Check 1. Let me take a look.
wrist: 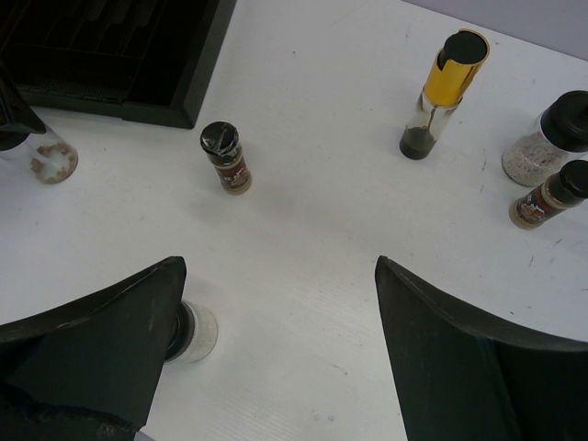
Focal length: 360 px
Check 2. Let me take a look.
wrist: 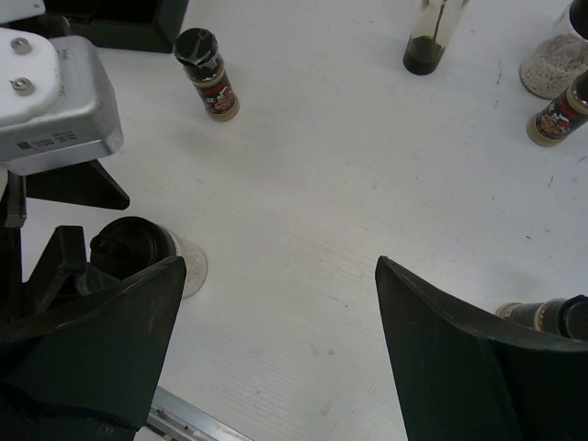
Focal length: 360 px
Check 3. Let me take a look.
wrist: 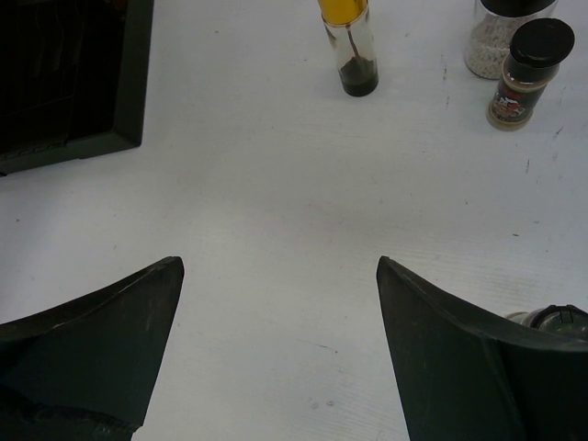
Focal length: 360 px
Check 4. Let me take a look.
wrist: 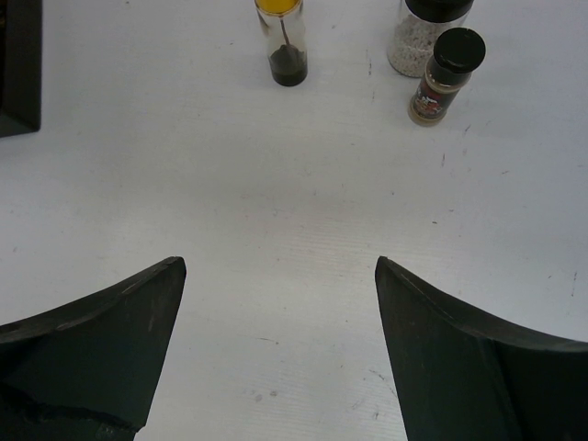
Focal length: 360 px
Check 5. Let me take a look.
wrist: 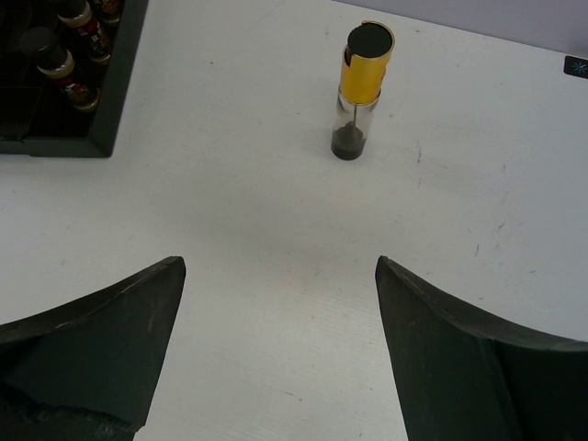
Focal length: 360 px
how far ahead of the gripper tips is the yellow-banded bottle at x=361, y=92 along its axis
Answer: 9.0 inches.
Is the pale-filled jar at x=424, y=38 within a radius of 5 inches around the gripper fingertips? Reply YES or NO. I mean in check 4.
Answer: NO.
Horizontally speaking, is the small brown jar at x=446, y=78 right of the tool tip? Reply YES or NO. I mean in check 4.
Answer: YES.
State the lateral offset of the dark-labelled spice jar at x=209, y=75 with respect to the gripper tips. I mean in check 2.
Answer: 3.1 inches to the left.
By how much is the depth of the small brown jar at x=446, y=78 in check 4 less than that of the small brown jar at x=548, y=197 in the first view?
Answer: 2.8 inches.
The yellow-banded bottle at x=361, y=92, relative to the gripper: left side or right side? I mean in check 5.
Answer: Right.
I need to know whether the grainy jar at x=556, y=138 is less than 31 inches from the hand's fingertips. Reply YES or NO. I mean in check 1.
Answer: YES.
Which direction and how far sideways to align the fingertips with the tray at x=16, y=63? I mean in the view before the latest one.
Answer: 12.2 inches to the left.
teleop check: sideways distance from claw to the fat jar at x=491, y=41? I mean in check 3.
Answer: 7.4 inches to the right.
